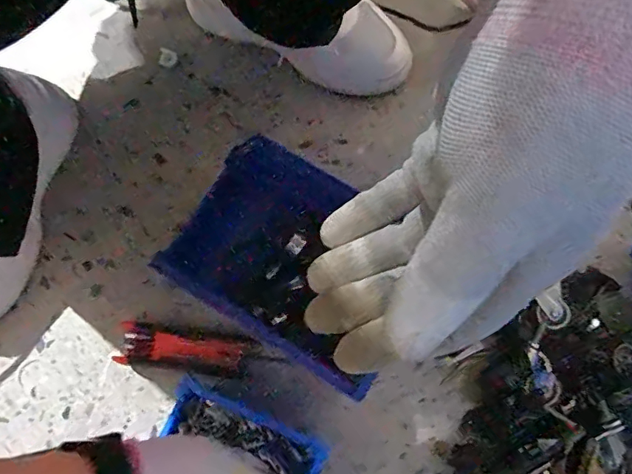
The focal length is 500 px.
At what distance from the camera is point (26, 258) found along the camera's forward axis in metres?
0.50

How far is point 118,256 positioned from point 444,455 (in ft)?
1.20

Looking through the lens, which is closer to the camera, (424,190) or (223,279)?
(424,190)

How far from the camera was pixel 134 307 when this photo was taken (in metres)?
0.50

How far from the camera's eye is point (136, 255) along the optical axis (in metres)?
0.51

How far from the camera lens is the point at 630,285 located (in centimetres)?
43.9

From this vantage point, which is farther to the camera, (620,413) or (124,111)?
(124,111)

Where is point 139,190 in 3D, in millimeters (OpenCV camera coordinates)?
(-186, -50, 528)

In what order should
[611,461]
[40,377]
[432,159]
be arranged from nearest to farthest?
[432,159], [611,461], [40,377]

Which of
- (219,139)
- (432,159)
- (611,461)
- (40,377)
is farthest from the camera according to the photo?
(219,139)

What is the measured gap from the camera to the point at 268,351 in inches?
18.19

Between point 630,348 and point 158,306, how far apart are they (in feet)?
1.41

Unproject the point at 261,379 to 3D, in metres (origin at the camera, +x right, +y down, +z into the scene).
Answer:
(-0.049, 0.130, 0.453)

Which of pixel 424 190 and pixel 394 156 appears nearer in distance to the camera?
pixel 424 190

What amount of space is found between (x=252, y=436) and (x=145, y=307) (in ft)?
0.55

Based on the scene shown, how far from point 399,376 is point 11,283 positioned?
1.289 feet

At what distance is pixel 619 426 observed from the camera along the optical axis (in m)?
0.41

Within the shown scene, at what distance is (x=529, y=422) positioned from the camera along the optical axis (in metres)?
0.43

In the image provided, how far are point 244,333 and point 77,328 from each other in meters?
0.17

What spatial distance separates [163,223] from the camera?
51.4cm

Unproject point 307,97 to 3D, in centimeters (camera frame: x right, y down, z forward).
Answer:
(-0.9, -15.4, 55.1)

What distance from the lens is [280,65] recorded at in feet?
1.82

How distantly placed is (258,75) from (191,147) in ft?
0.36
